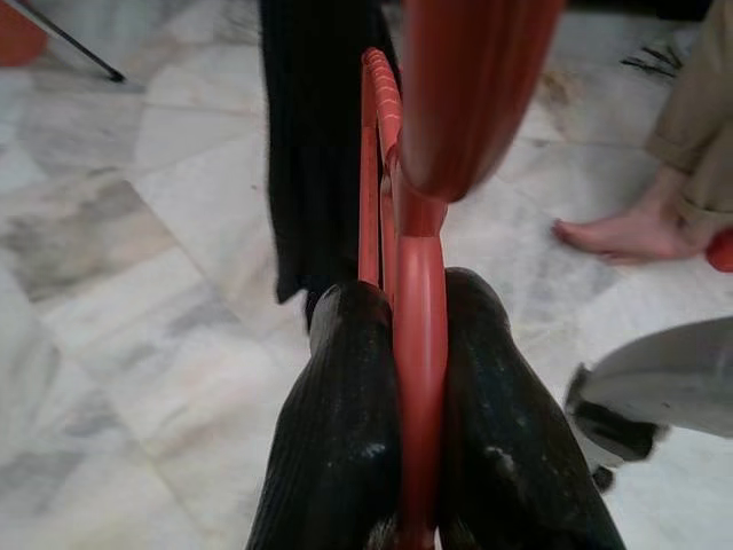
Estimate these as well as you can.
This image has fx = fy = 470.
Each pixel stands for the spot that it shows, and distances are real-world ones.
how far pixel <21, 169> from pixel <160, 383> 666 mm.
For pixel <160, 383> and pixel <458, 114>, whose distance to the camera is larger? Pixel <160, 383>.
How far are pixel <229, 297> and pixel <458, 114> from each other? 919 mm.
From where this photo was taken, how far away is pixel <25, 360>? 886 mm.
How far away does pixel <21, 169> sit from the point where this was shot? 1084 mm.
How far is pixel <149, 431> away from pixel <17, 454>? 232 mm.
